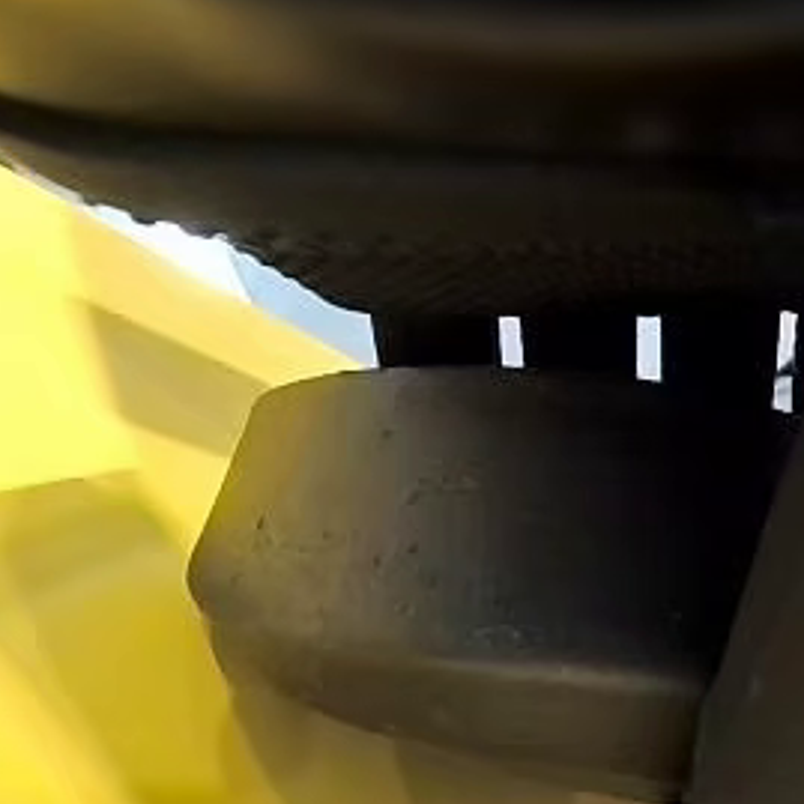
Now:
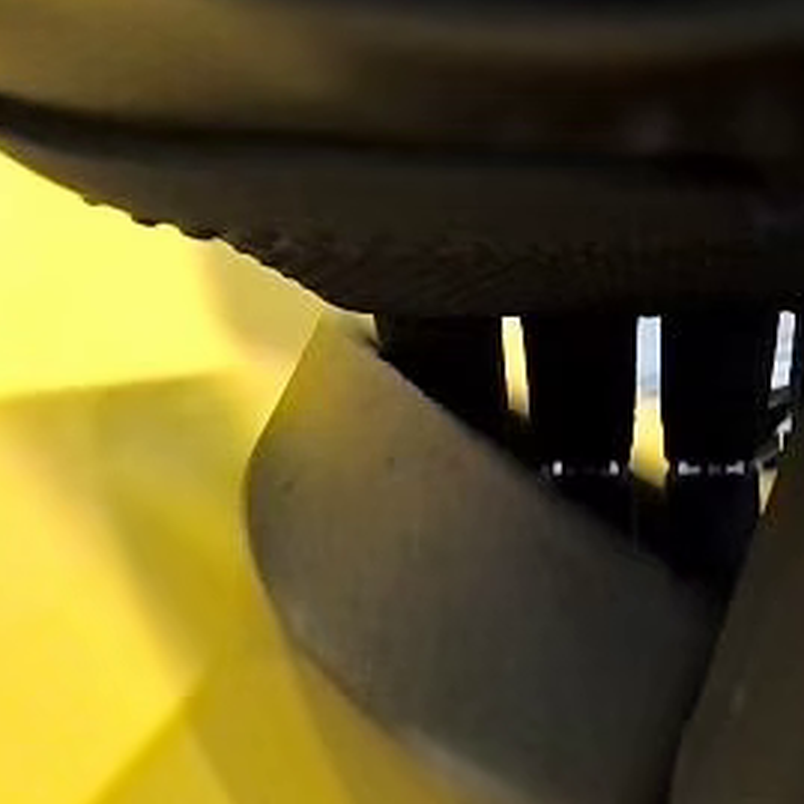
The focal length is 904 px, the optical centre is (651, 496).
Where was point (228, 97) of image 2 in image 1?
on the gripper
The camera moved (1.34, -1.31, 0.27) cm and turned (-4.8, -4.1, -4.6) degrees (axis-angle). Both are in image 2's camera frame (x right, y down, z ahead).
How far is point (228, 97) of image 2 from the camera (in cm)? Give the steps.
Match in image 1: it moves with the camera, so can't triangulate
Depth ~ 5.2 cm
